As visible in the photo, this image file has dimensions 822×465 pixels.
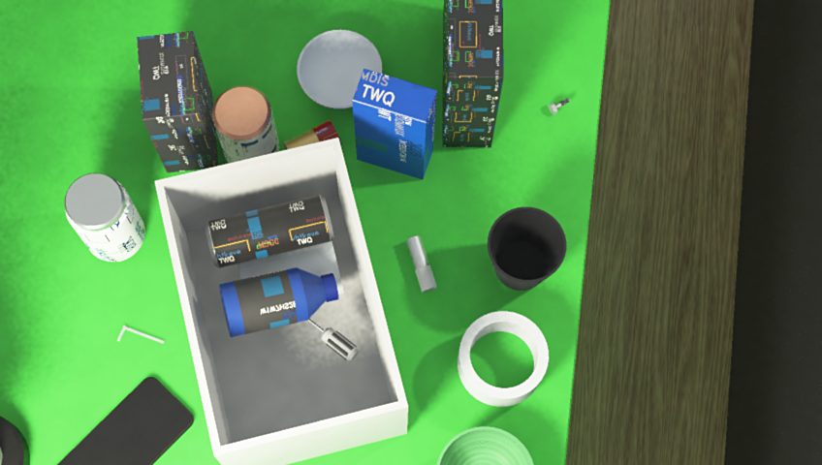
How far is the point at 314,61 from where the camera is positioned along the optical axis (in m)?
1.734

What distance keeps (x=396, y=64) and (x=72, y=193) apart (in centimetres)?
43.0

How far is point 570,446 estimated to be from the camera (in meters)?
2.273

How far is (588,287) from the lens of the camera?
7.709 feet

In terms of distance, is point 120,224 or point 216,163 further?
point 216,163

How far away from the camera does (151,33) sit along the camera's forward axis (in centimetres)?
175.2

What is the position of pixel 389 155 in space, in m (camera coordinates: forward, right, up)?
(1.655, -0.025, 0.089)

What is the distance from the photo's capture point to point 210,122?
166.2 centimetres

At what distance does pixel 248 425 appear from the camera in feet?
5.276

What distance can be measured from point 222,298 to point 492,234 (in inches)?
12.16

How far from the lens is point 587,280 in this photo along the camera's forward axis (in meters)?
2.353

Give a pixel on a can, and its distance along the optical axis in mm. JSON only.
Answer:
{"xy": [244, 123], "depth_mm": 1588}

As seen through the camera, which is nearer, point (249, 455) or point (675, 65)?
point (249, 455)

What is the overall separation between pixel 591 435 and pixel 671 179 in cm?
45.7

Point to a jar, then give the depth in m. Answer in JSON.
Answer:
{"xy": [104, 217], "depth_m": 1.547}

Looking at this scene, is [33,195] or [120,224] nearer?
[120,224]

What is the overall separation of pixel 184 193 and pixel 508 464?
1.529ft

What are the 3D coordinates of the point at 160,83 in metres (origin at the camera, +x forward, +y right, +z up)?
(1.547, -0.271, 0.161)

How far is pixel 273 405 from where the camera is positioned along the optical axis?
1615 mm
